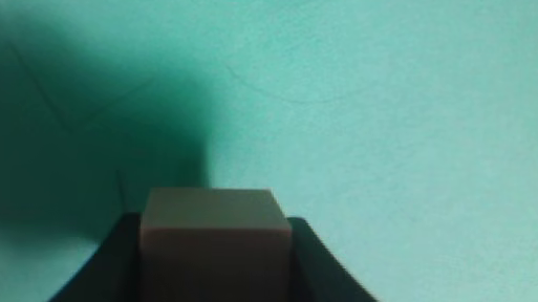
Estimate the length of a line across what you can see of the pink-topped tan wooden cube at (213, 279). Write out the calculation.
Actual span ≈ 2.7 cm
Edges: (141, 279), (287, 280)
Apparent span = √((287 − 141)² + (280 − 279)²) = 146 px
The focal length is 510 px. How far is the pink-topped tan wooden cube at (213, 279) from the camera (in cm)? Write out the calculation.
Distance = focal length × actual span ÷ apparent span = 510 × 2.7 ÷ 146 = 9.4 cm
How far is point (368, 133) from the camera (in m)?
0.14
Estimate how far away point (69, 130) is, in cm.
13.5
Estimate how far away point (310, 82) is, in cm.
14.0
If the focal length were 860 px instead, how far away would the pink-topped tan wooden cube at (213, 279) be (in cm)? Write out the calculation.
Distance = focal length × actual span ÷ apparent span = 860 × 2.7 ÷ 146 = 15.9 cm
